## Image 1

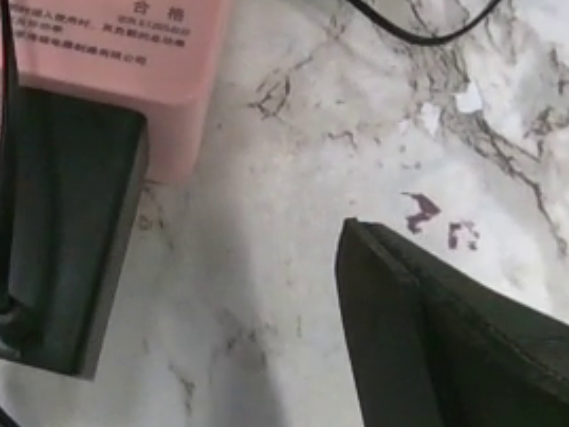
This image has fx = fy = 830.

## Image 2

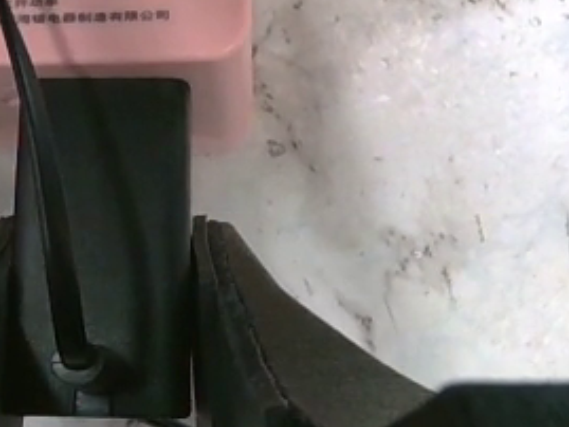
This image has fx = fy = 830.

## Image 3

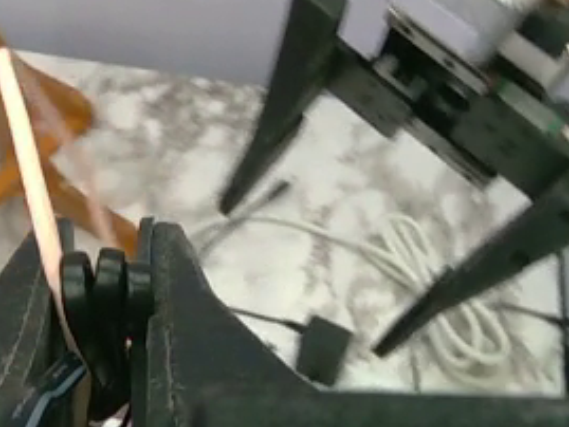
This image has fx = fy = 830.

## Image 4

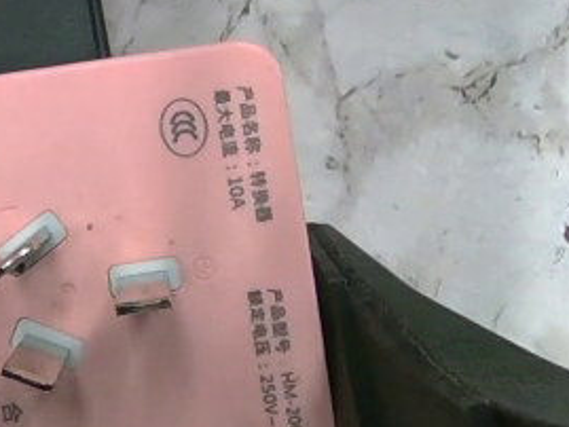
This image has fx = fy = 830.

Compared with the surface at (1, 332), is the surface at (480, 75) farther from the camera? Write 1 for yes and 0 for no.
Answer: 1
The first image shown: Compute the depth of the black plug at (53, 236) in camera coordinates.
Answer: The photo places the black plug at (53, 236) at a depth of 14.2 centimeters.
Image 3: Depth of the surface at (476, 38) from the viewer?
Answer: The surface at (476, 38) has a depth from the camera of 26.3 centimeters.
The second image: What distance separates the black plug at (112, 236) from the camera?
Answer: The distance between the lens and the black plug at (112, 236) is 11.4 centimeters.
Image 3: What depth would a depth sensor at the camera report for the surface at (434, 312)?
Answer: The camera sees the surface at (434, 312) at a depth of 36.2 centimeters.
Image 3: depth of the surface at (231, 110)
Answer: The scene depth at the surface at (231, 110) is 88.4 centimeters.
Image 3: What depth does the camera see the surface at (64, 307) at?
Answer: The surface at (64, 307) appears at a camera distance of 10.6 centimeters.
